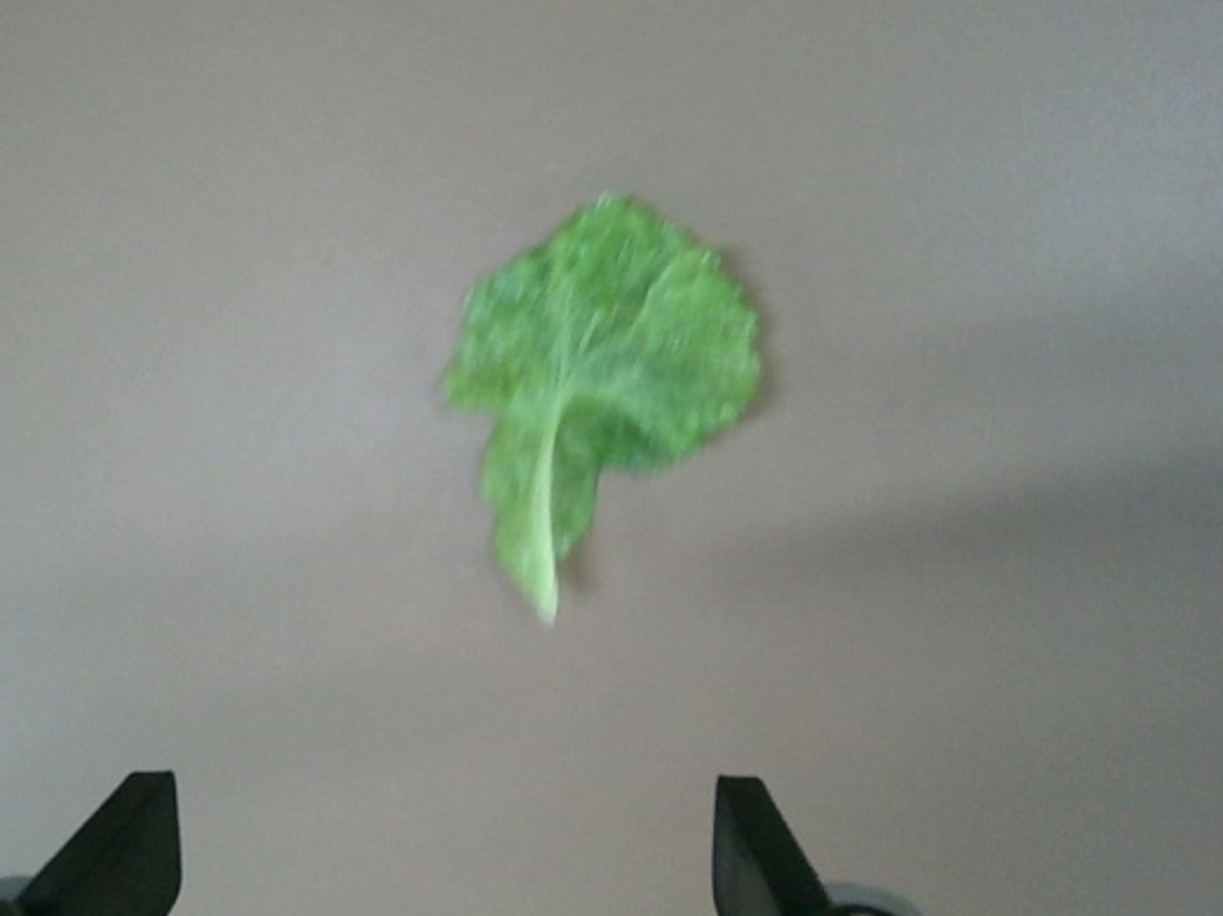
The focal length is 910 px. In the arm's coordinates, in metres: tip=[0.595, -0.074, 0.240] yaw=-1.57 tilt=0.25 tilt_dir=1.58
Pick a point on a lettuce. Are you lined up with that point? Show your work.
Lettuce: pixel (606, 348)
Spot straight below the gripper: (615, 572)
Gap right in the picture ~ 0.000 m
Gap up in the picture ~ 0.097 m
Picture right, in the arm's axes = (cos(yaw), sin(yaw)) = (cos(-1.57), sin(-1.57)) = (0.001, -1.000)
Picture up, in the arm's axes = (-sin(yaw), cos(yaw)) = (1.000, 0.001)
Move = gap right * picture right + gap up * picture up = 0.000 * (0.001, -1.000) + 0.097 * (1.000, 0.001) = (0.097, 0.000) m
Target = tip + move = (0.595, -0.074) + (0.097, 0.000) = (0.692, -0.074) m
Distance to move = sqrt(0.097**2 + 0.000**2) = 0.097 m
Lined up (within 0.02 m)? 0.097 >= 0.02, so no
